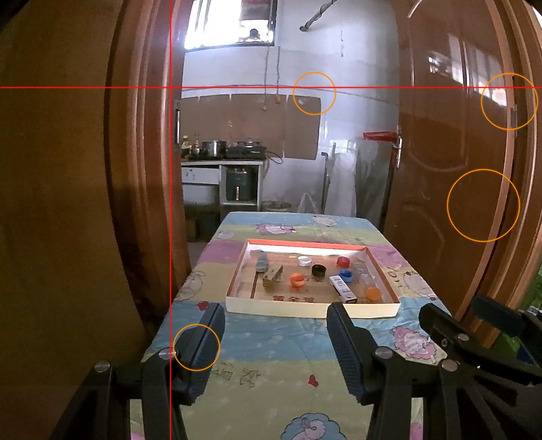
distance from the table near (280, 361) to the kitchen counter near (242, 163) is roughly 1682 mm
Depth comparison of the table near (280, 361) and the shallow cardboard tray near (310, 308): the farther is the shallow cardboard tray.
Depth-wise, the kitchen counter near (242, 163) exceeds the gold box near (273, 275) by 1371 mm.
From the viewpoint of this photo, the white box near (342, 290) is 407 mm away.
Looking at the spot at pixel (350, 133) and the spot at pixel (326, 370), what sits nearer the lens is the spot at pixel (326, 370).
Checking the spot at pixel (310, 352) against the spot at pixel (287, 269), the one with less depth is the spot at pixel (310, 352).
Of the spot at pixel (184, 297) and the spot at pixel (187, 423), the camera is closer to the spot at pixel (187, 423).
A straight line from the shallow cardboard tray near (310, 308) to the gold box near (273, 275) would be 112 mm long.
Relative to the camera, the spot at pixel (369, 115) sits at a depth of 2130 mm.
